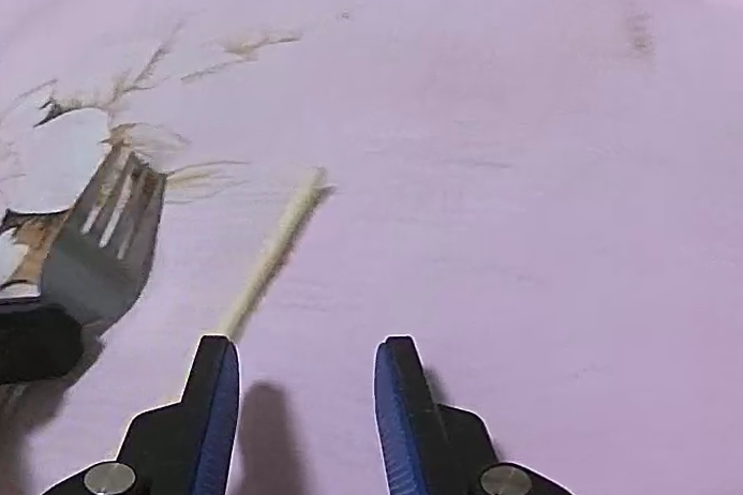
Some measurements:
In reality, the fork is 3 centimetres wide.
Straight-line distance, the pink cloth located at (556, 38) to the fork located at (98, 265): 15 centimetres.
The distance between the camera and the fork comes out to 16 centimetres.
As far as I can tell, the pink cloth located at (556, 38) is 19 centimetres from the camera.
